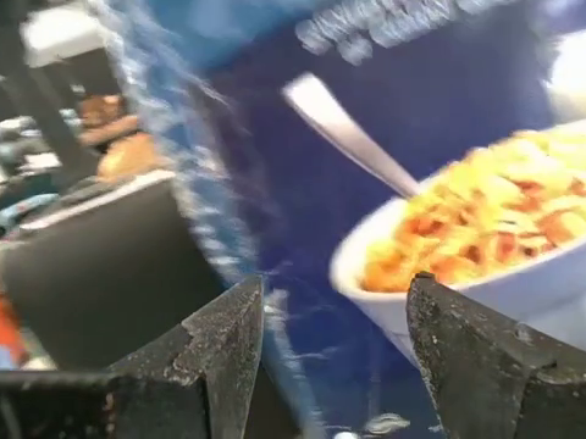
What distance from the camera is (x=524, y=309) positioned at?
0.131 m

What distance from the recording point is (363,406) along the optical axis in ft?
0.447

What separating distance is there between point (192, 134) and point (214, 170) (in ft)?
0.041

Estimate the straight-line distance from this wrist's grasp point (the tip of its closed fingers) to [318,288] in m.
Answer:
0.022

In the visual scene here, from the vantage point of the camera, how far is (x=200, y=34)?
0.372 feet

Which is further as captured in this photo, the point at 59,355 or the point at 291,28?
the point at 59,355

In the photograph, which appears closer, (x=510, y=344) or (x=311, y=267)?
(x=510, y=344)

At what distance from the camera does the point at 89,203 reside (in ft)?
0.605

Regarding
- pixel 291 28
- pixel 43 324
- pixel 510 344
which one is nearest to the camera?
pixel 510 344

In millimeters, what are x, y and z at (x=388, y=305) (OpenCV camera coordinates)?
(32, 29, 131)

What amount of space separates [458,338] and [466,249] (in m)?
0.062

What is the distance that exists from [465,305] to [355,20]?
89 mm

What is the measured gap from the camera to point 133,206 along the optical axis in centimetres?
17.3

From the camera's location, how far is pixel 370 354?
133mm

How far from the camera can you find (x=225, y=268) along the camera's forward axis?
142mm

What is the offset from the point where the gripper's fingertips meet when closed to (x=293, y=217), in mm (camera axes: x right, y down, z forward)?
(-11, -20, 19)

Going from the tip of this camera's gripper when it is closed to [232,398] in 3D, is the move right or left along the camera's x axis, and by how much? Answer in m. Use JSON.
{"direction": "left", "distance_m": 0.022}

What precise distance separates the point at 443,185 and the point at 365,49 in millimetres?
51

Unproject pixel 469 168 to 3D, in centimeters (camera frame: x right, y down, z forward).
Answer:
(5.9, -1.7, 13.0)

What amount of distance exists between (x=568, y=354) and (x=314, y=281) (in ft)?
0.257

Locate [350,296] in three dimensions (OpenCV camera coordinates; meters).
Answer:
(0.019, 0.026, 0.131)

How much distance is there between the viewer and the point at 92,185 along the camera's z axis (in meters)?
0.223

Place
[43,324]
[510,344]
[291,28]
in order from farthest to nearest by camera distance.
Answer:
[43,324]
[291,28]
[510,344]

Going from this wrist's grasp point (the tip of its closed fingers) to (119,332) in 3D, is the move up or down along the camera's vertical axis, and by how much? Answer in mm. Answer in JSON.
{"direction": "down", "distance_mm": 34}

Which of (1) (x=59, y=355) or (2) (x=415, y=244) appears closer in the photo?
(2) (x=415, y=244)

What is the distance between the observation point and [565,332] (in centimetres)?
13.4
